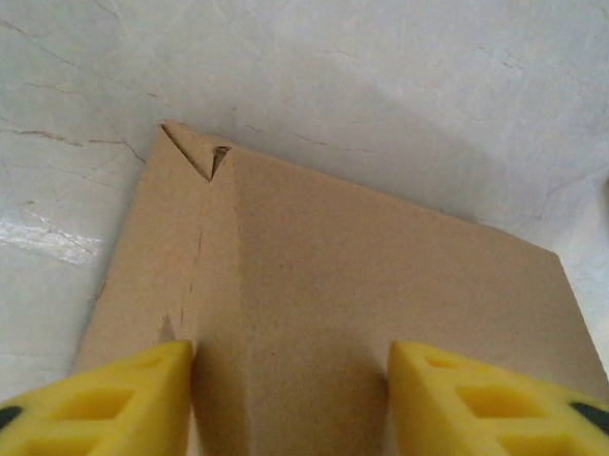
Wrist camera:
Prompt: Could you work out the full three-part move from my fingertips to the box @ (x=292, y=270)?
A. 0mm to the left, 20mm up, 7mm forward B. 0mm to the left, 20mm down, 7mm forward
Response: A

